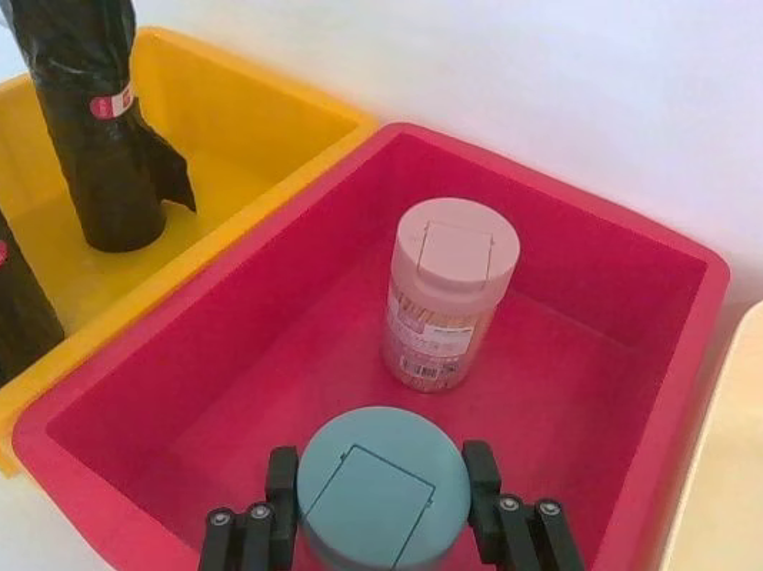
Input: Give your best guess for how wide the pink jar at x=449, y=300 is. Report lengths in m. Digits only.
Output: 0.046
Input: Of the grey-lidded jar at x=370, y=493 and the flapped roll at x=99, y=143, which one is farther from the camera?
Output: flapped roll
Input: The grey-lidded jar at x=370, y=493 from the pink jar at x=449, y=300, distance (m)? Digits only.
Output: 0.093
